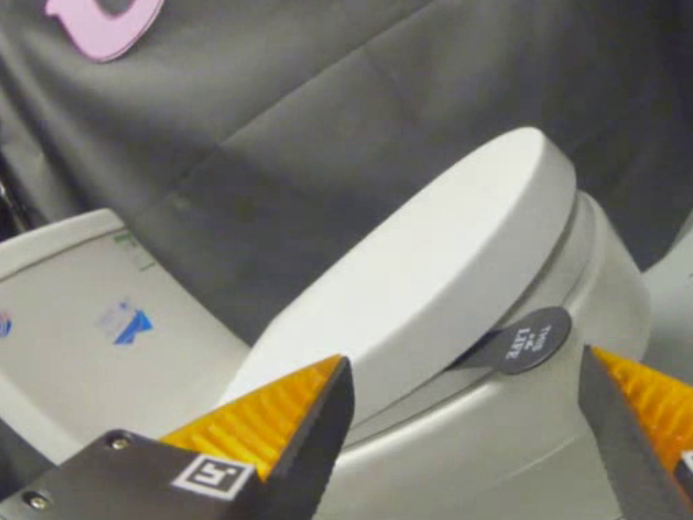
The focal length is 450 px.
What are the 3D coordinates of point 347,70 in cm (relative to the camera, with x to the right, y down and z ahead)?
(-1.2, -34.9, 67.1)

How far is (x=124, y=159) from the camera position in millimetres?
805

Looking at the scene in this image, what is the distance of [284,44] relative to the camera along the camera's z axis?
26.59 inches

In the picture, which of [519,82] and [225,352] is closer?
[225,352]

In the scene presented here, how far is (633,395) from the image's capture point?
0.328 feet

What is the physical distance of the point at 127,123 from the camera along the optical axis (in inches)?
30.66

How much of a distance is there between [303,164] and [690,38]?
78.9cm

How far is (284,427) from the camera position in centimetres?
11.2

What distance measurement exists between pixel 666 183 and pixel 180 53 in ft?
3.119

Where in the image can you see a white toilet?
(468, 489)

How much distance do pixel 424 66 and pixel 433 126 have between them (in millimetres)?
115

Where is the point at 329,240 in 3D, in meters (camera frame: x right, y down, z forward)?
(-0.031, -0.038, 0.794)

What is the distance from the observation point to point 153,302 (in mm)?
508

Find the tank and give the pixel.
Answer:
(59, 325)

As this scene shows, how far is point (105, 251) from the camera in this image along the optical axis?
49.7 centimetres

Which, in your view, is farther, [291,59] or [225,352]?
[291,59]

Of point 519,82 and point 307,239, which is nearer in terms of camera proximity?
point 519,82

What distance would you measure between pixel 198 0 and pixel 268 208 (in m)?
0.467

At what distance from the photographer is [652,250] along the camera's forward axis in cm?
68.5
